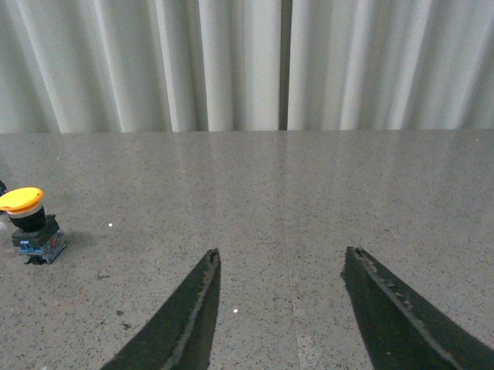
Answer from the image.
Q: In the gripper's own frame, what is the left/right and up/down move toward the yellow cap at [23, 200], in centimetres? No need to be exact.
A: Left 23 centimetres and down 9 centimetres.
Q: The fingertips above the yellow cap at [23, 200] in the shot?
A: No.
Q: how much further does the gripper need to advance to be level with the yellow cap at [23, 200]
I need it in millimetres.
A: About 174 millimetres.
